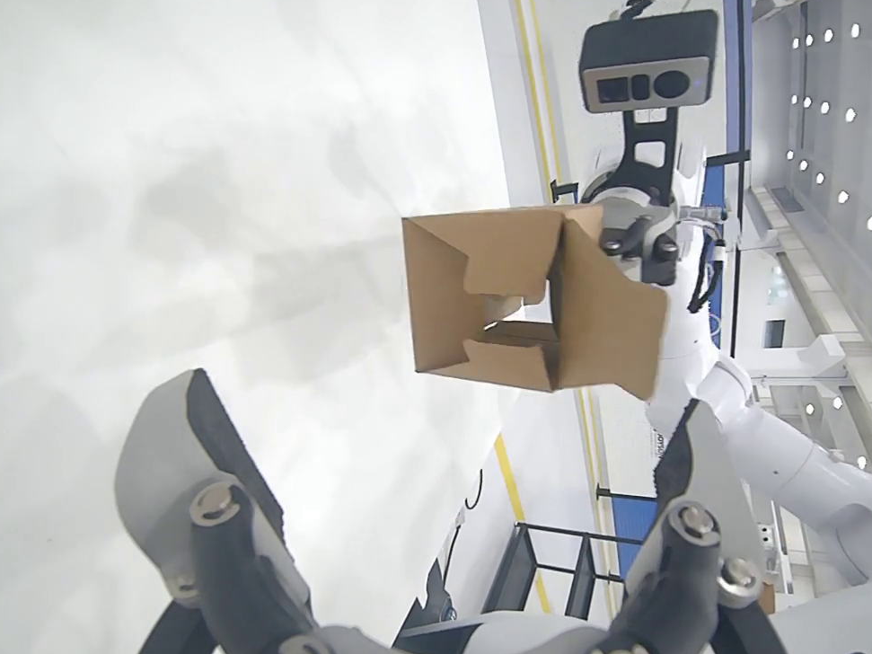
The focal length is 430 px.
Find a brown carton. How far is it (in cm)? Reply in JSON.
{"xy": [474, 265], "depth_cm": 19.3}
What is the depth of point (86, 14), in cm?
17.8
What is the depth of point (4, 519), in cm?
16.3
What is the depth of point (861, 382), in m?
4.652
